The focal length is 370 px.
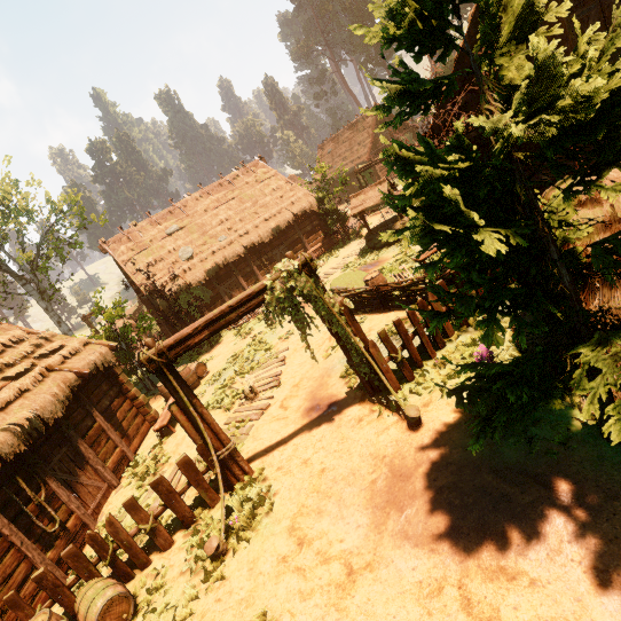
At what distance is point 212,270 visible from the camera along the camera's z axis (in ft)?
69.3

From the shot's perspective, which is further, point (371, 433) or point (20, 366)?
point (20, 366)

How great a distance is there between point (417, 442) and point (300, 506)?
247 centimetres

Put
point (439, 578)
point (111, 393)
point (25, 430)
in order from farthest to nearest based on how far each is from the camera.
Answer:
point (111, 393) → point (25, 430) → point (439, 578)

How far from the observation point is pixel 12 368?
10.6 m

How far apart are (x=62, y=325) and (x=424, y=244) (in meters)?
29.1

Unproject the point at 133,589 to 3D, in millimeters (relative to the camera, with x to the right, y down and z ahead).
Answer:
(-3435, 5379, 7254)

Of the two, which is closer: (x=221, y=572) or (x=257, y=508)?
(x=221, y=572)

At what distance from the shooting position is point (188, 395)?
24.9 ft

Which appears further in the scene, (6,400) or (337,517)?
(6,400)

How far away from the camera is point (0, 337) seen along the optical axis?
11.8 metres

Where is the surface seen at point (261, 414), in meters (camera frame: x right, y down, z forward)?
(-1.41, 2.95, 10.63)

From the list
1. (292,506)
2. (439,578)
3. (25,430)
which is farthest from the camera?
(25,430)

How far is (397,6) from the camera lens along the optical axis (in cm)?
288

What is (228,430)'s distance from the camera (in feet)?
35.3

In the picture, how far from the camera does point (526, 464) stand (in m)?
5.35

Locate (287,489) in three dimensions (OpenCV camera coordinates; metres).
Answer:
(-0.48, 3.57, 7.50)

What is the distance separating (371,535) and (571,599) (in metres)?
2.56

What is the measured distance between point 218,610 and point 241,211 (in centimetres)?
2122

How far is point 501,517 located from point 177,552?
6.12 metres

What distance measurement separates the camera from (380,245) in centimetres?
1811

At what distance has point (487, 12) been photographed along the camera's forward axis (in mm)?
3345

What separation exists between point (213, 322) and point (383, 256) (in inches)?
464
